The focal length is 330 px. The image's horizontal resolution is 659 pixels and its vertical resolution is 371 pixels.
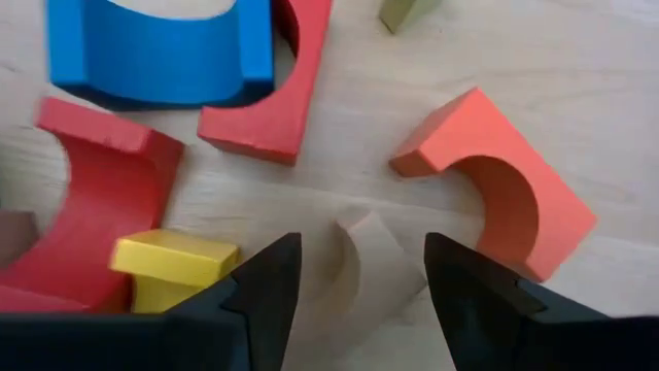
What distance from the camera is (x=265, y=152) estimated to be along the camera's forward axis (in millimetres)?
102

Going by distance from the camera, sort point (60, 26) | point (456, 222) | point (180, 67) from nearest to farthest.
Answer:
1. point (60, 26)
2. point (180, 67)
3. point (456, 222)

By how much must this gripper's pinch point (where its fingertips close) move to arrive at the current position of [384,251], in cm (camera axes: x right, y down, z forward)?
(0.5, 0.1, -1.0)

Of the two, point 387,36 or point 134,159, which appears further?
point 387,36

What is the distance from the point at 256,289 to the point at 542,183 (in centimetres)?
9.4

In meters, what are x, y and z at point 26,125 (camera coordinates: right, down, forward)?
(-0.108, -0.022, 0.116)

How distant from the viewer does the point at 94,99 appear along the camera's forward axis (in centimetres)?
10.5

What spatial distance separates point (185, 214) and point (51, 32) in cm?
6.6

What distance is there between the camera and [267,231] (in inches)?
4.92

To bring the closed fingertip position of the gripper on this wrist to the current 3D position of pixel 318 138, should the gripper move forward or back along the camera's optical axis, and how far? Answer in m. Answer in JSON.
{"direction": "forward", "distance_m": 0.019}

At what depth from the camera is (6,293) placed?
0.092 m

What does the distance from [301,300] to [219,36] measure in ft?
0.326

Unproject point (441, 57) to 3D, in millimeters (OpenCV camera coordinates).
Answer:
(44, -52, 134)

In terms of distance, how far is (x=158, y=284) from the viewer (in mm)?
112

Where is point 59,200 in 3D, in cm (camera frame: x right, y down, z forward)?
(-9.7, 0.5, 11.6)

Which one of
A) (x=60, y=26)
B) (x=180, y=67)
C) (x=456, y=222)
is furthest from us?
(x=456, y=222)

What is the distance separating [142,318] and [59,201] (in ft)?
0.366

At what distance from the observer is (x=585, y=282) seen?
0.140m

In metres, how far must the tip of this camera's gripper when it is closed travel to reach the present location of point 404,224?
0.029

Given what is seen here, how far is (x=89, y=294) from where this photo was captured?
98mm

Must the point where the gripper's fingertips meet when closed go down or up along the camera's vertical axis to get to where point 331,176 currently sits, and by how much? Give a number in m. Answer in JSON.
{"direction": "up", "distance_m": 0.022}

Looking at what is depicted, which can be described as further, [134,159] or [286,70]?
[286,70]

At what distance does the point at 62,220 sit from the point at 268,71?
0.275 feet

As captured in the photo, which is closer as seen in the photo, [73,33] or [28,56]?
[73,33]

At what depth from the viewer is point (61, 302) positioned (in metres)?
0.094

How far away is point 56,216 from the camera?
4.58 inches

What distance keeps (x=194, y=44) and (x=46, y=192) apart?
2.90 inches
